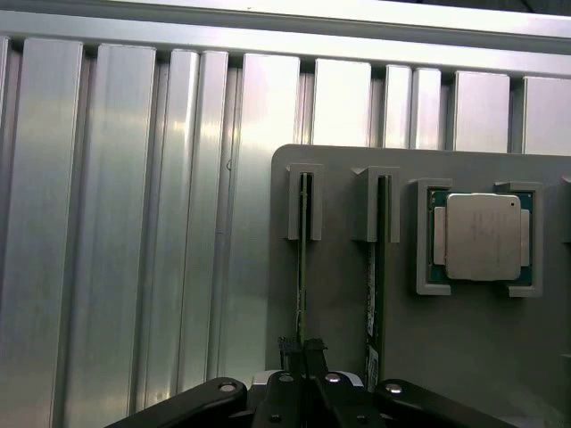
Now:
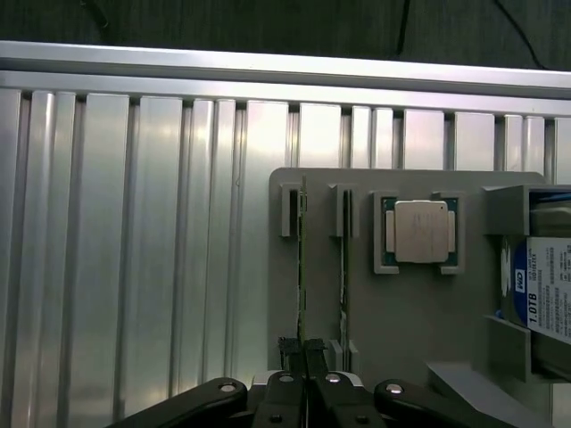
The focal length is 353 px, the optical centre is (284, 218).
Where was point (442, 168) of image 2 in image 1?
[506, 151]
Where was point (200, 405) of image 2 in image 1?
on the gripper
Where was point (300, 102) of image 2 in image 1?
[316, 58]
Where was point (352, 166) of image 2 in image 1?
[385, 146]
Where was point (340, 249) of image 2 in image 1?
[369, 258]
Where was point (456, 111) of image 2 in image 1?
[526, 76]
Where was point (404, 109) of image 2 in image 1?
[456, 70]
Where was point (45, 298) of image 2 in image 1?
out of view
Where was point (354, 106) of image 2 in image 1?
[389, 65]
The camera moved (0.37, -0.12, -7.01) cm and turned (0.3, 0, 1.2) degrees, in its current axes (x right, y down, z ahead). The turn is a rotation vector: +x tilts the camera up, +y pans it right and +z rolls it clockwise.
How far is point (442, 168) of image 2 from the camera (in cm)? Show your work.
Match in image 1: (506, 151)
Lens distortion: small
With the camera's turn undone = (506, 151) rotated by (-0.3, 0, -1.2) degrees = (504, 148)
Disparity in x = 504 − 442 = 62 px
Pixels from centre = 504 − 284 = 220 px
Depth = (focal length × move right − pixels from centre × move ahead) ÷ disparity = (353 × 0.37 − 220 × (-7.01)) ÷ 62 = (130.61 − (-1542.2)) ÷ 62 = 1672.81 ÷ 62 = 27.0 cm
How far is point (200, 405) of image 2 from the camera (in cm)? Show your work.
Match in image 1: it moves with the camera, so can't triangulate
Depth by eye ≈ 9.0 cm
